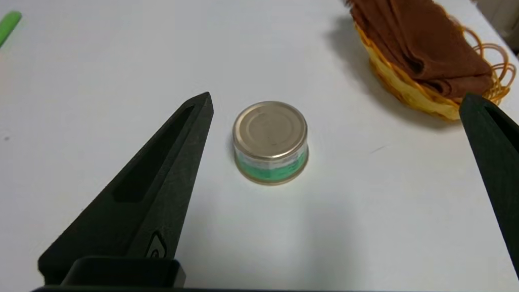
How far should the jaws open to grab the round tin can at (x=269, y=129) in cm? 5.7
Determine whether the round tin can at (x=269, y=129) or the big brown cloth towel at (x=404, y=22) is closer to the camera. round tin can
